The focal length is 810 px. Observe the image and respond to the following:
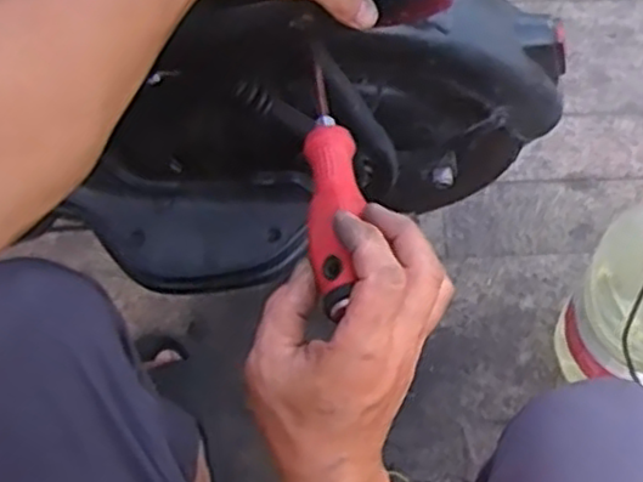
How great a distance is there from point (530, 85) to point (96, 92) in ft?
1.408

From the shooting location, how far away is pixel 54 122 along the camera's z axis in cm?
33.7

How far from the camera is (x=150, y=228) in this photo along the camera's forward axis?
2.384ft

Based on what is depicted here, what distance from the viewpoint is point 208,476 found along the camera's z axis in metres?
0.849

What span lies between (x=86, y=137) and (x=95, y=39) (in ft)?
0.133

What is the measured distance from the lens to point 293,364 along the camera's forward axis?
39.6 centimetres

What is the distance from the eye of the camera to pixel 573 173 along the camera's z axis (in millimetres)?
1013

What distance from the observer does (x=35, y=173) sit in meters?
0.337

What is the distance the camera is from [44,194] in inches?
13.61

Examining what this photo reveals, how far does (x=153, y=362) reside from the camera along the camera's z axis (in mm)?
939

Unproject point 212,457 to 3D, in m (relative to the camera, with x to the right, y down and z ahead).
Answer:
(-0.105, 0.215, 0.867)

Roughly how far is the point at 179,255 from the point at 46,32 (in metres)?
0.392

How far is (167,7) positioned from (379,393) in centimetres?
20.8

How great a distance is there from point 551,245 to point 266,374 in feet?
2.163

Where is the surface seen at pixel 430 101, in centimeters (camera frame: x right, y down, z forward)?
(10.5, -13.4, 76.4)

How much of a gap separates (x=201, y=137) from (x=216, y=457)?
0.323 meters

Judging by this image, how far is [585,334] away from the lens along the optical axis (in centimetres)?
80.9

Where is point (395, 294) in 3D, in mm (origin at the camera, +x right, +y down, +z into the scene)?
(35, 24, 378)
